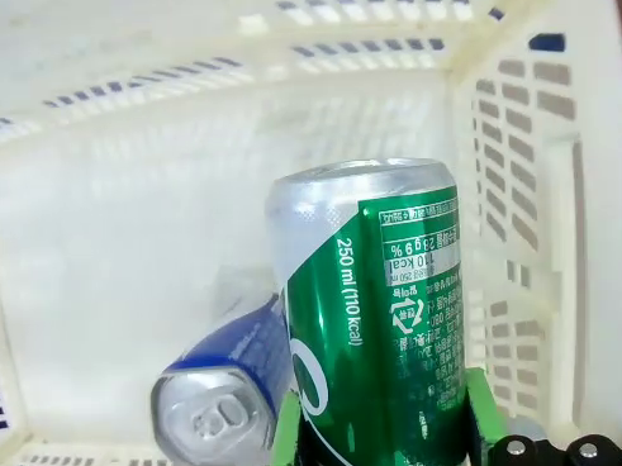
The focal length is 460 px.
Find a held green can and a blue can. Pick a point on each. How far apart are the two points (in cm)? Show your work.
Held green can: pixel (383, 343), depth ≈ 11.0 cm
Blue can: pixel (229, 381), depth ≈ 16.7 cm
Difference in the image plane ≈ 6.1 cm
Depth difference = 16.7 - 11.0 = 5.7 cm
Total distance = sqrt(difference in the image plane^2 + depth difference^2) = sqrt(6.1^2 + 5.7^2) = 8.3 cm
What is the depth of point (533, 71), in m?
0.153
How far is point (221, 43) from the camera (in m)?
0.180
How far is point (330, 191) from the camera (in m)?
0.102
